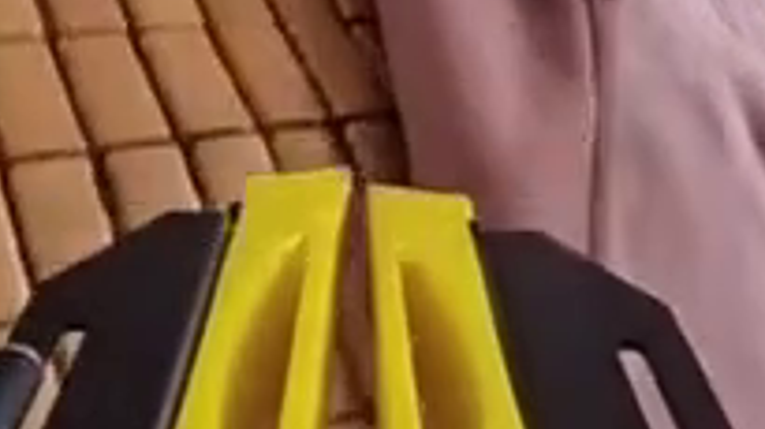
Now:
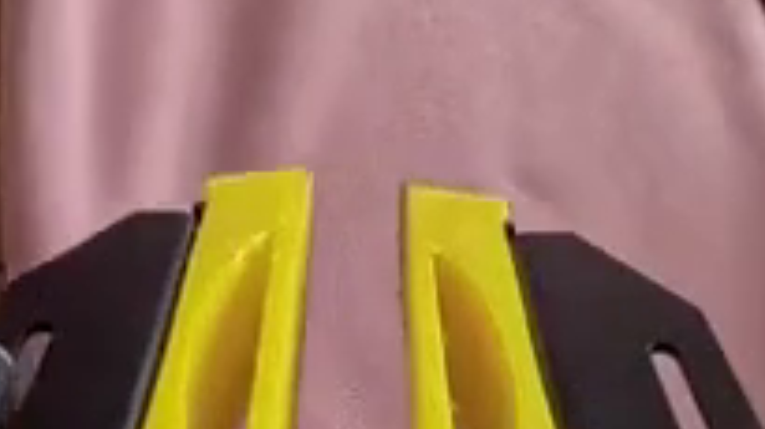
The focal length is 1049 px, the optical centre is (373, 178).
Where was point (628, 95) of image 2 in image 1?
out of view
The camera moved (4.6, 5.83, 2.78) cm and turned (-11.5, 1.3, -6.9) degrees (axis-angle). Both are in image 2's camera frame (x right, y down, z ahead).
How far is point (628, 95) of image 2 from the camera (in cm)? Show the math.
In image 1: out of view, so can't triangulate
Depth ≈ 25.9 cm
